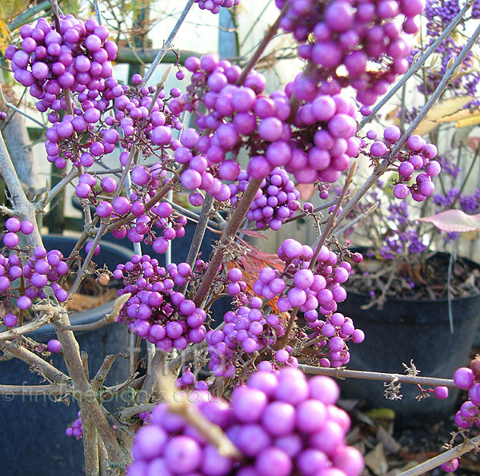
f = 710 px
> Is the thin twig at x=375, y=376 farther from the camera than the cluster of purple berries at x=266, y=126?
yes
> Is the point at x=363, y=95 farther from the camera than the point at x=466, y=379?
no
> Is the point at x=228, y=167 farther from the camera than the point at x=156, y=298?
no
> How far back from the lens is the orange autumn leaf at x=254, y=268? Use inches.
7.4 in
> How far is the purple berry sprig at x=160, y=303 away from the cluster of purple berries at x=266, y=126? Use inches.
2.5 in
